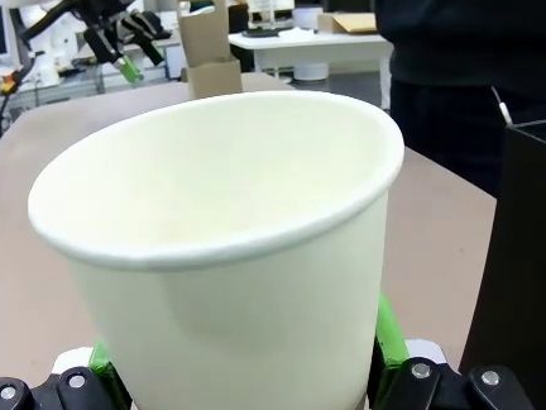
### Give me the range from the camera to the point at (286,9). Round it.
Close to 5.35 m.

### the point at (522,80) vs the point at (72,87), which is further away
The point at (72,87) is more distant.

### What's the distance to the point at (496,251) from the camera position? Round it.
Depth: 0.20 m.

